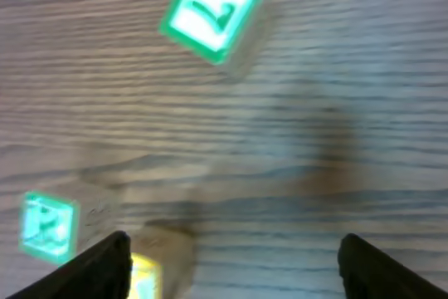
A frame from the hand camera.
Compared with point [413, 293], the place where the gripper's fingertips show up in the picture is higher.
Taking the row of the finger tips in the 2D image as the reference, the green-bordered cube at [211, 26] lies above it.
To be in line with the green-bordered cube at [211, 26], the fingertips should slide 1 cm left.
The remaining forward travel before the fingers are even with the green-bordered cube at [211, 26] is 3 cm.
